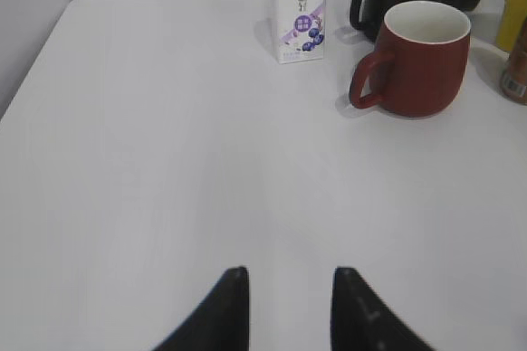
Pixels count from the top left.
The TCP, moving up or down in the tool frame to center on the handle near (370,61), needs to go 30 millimeters up.
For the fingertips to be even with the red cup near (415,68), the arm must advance 312 millimeters.
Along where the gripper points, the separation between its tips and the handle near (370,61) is 319 millimeters.
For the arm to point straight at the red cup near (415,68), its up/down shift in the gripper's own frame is 25 millimeters up.
